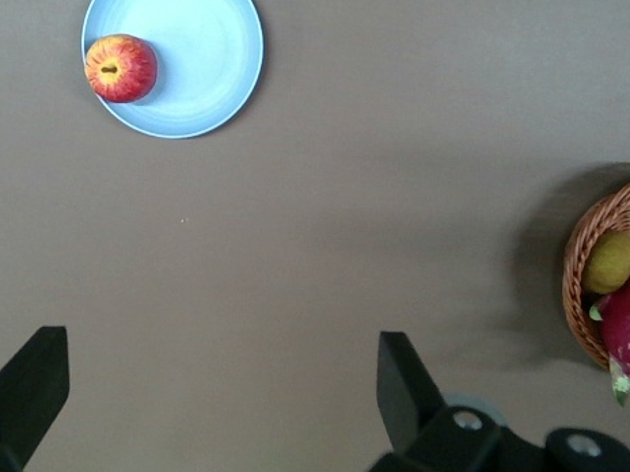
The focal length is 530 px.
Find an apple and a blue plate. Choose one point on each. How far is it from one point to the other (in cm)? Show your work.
Apple: at (120, 69), depth ≈ 54.3 cm
Blue plate: at (205, 35), depth ≈ 58.2 cm
Offset in the image plane ≈ 9.6 cm
Depth offset = 58.2 - 54.3 = 3.9 cm
Total distance = √(offset in the image plane² + depth offset²) = √(9.6² + 3.9²) = 10.4 cm
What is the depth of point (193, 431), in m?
0.667
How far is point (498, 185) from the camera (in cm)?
60.0
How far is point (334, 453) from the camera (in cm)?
66.3
